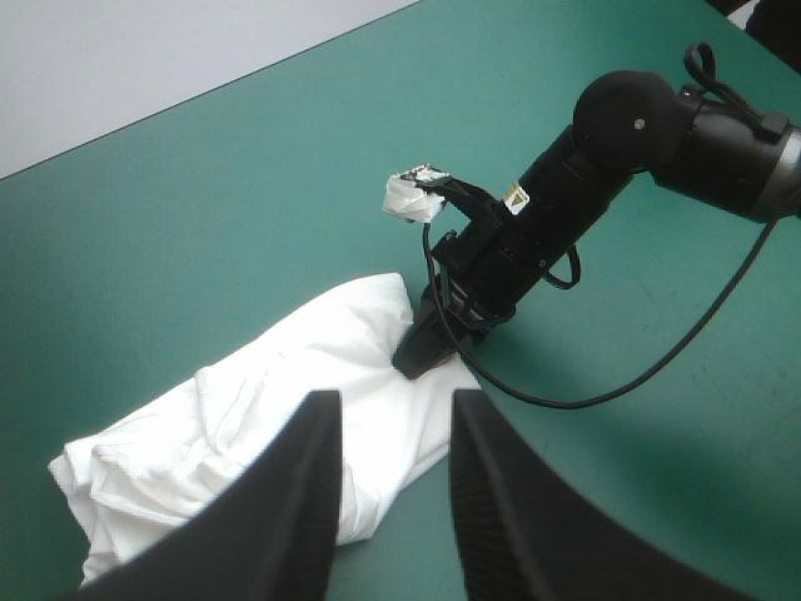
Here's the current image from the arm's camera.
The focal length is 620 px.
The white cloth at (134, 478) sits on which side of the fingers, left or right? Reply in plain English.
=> In the photo, the white cloth at (134, 478) is found to the left of the gripper.
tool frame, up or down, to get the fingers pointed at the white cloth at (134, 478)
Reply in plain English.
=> In the gripper's frame, pointing straight at the white cloth at (134, 478) requires the gripper to move down.
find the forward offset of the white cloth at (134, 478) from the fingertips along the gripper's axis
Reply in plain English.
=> Depth-wise, along the approach, the white cloth at (134, 478) lies in front of the fingers by 23.0 centimetres.
